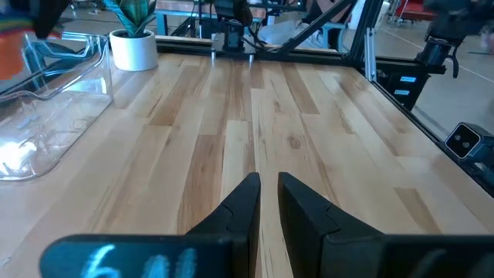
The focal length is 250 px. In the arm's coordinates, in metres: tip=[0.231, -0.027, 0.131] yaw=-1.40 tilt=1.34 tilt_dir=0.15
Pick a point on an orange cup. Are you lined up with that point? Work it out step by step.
Orange cup: at (14, 55)
Going straight down, the gripper lands: below the image
Error right in the image ≈ -0.291 m
Error up in the image ≈ 0.222 m
Image right, in the arm's axes = (cos(yaw), sin(yaw)) = (cos(-1.40), sin(-1.40)) = (0.170, -0.985)
Image up, in the arm's axes = (-sin(yaw), cos(yaw)) = (0.985, 0.170)
Move = error right × image right + error up × image up = -0.291 × (0.170, -0.985) + 0.222 × (0.985, 0.170) = (0.169, 0.324) m
Goal = tip + move = (0.231, -0.027) + (0.169, 0.324) = (0.400, 0.297) m
Length of the move = √(0.169² + 0.324²) = 0.365 m
Lined up (within 0.02 m)? 0.365 ≥ 0.02, so no
